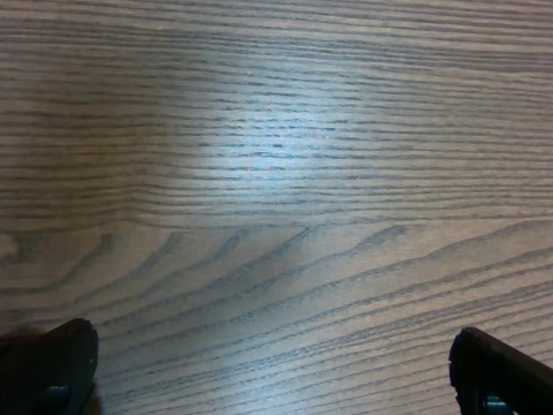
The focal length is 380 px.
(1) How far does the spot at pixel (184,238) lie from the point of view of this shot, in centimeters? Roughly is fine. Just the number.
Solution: 18
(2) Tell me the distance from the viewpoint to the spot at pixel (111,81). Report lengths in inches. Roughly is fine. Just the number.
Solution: 6
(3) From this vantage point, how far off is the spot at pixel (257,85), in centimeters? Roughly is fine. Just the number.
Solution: 17
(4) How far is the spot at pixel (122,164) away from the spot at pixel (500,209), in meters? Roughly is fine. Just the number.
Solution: 0.20
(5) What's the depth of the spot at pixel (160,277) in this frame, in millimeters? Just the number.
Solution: 177
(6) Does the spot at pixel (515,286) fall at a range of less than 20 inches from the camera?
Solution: Yes.
